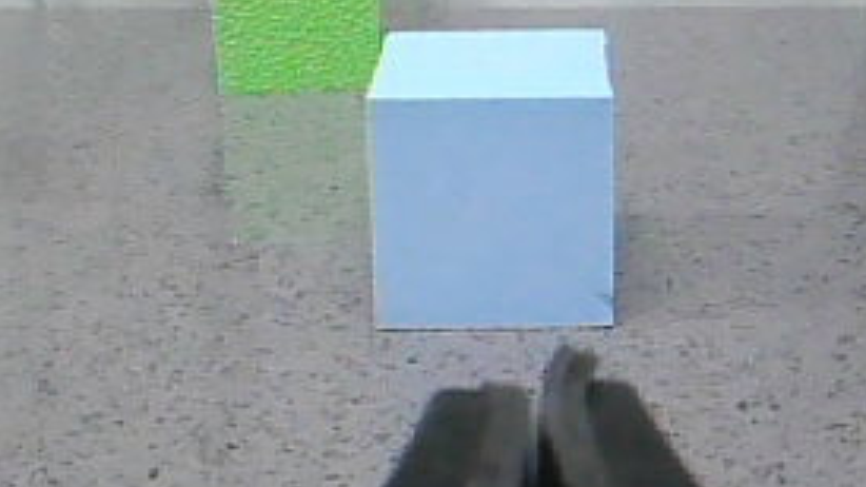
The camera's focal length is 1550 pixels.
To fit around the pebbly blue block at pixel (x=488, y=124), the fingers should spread 6 cm.
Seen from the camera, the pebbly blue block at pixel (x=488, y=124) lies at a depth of 37 cm.
